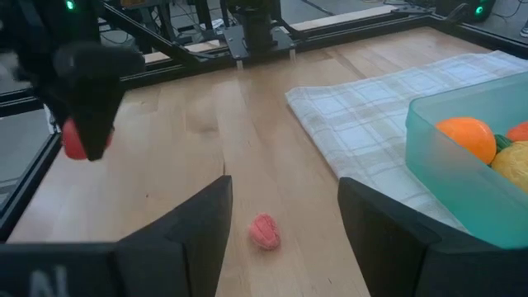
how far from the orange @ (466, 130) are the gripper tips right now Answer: The gap is 8 inches.
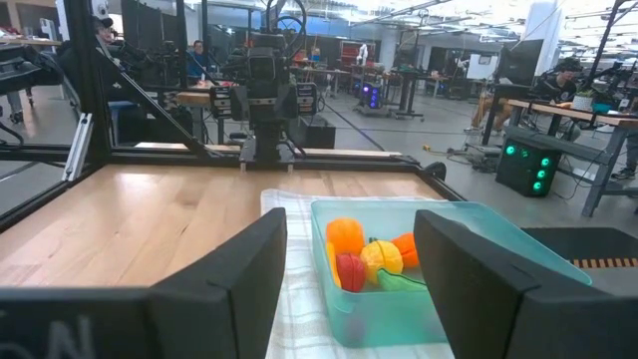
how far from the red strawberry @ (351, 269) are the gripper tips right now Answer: The gap is 10 inches.
